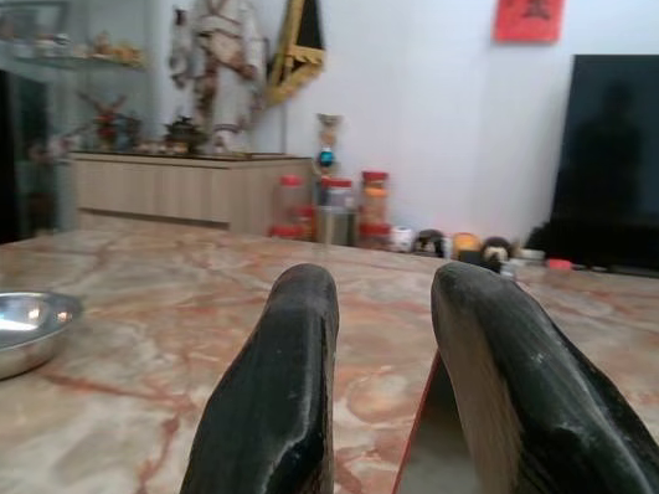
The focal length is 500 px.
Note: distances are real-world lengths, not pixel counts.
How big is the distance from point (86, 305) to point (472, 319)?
696 millimetres

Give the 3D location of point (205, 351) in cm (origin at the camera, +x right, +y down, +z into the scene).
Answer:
(-13.6, 11.5, 54.8)

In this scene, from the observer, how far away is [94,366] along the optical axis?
502mm

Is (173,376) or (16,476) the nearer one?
(16,476)

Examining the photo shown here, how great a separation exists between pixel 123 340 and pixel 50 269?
38.4 centimetres

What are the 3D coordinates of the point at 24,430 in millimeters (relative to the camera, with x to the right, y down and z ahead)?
(-242, 145, 397)

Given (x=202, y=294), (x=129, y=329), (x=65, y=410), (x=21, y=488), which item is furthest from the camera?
(x=202, y=294)

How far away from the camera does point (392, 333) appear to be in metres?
0.635

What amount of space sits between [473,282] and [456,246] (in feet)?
5.317

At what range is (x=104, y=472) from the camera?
353 millimetres

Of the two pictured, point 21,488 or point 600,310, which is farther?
point 600,310

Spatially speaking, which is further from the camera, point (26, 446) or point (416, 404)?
point (416, 404)

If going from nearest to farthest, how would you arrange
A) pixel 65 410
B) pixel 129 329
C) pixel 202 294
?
1. pixel 65 410
2. pixel 129 329
3. pixel 202 294

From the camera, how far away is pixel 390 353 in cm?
57.3

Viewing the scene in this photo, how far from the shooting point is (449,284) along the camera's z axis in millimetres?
92

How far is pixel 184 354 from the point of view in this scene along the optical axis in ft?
1.778

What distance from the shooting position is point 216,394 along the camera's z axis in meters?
0.065

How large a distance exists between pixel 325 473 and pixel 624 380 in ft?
1.897

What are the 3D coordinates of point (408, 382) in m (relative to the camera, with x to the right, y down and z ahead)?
(0.080, 0.137, 0.504)

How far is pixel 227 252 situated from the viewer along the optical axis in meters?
1.019

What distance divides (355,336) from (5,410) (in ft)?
1.192

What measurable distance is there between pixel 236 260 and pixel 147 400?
20.90 inches

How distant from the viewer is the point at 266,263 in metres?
0.947
